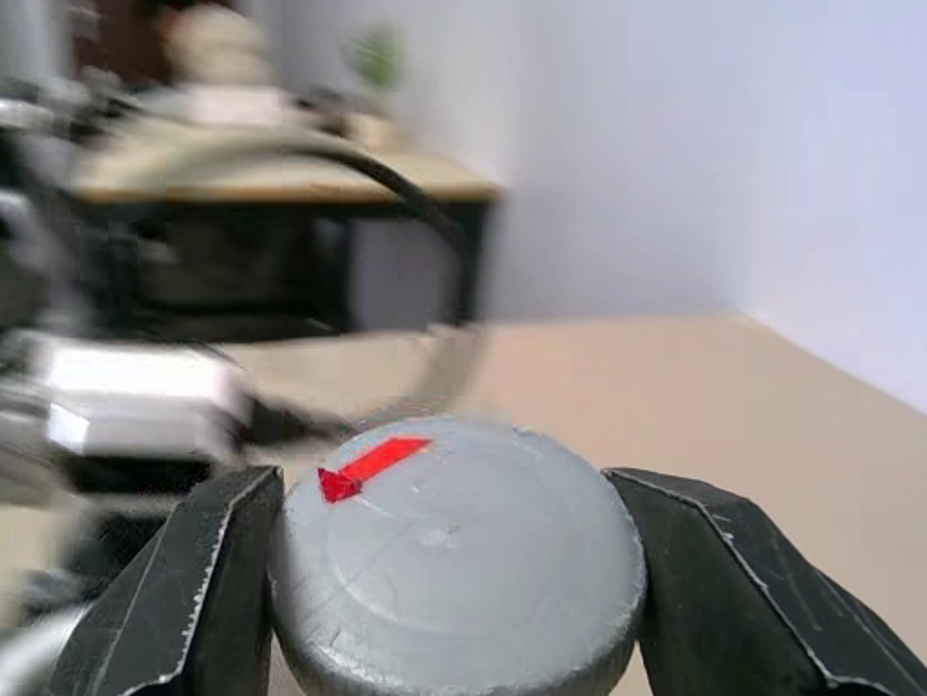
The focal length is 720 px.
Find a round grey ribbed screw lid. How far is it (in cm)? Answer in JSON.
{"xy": [459, 597], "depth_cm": 8.0}
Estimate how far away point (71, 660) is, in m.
0.063
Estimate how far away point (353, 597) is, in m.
0.081
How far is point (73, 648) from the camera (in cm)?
6.4
